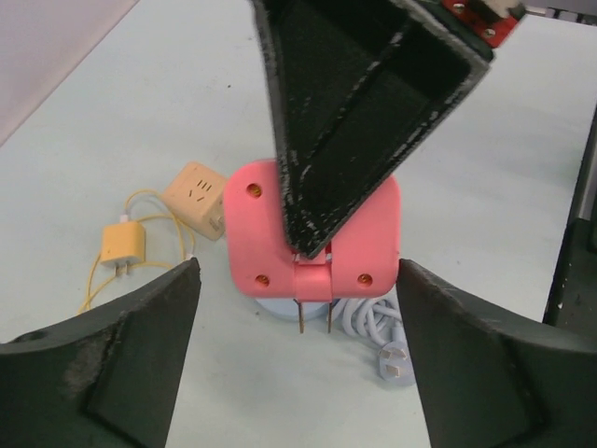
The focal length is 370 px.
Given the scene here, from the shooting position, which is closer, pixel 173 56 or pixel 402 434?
pixel 402 434

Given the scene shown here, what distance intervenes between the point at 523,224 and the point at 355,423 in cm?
26.0

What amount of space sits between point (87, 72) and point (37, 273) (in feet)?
1.071

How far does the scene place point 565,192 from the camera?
1.262 feet

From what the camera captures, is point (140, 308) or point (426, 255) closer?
point (140, 308)

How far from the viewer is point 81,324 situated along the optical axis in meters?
0.086

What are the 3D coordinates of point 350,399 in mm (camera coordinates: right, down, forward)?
(44, 156, 327)

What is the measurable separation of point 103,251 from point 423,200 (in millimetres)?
353

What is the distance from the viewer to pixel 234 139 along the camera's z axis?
18.37 inches

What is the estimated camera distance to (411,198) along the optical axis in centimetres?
40.3

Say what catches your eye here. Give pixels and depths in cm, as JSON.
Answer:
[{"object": "pink adapter", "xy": [254, 234], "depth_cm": 13.9}]

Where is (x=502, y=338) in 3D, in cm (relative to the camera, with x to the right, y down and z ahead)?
(4.0, 2.2, 7.2)

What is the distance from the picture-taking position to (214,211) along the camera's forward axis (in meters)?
0.372

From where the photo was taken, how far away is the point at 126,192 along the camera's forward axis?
452 mm

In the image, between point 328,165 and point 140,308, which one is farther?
point 328,165

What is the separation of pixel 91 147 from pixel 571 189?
58.7 cm

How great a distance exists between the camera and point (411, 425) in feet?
1.026

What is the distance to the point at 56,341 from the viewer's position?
7.3 cm
